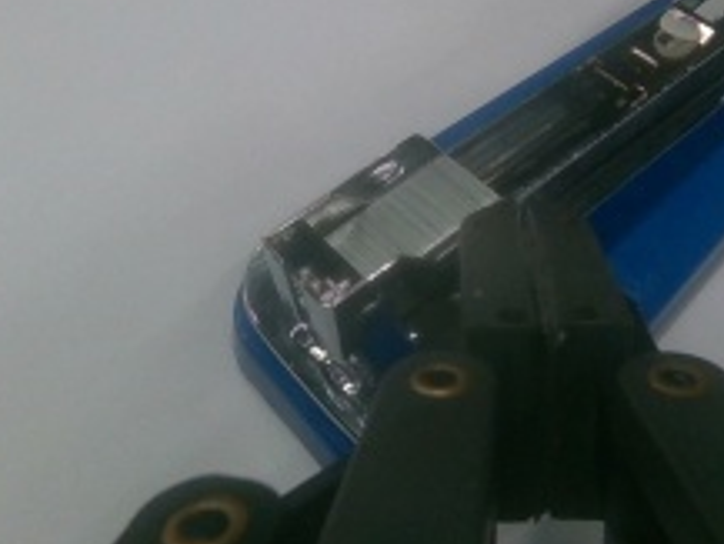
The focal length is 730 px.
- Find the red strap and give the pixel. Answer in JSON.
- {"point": null}
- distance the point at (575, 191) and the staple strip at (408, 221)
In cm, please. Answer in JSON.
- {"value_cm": 3.5}
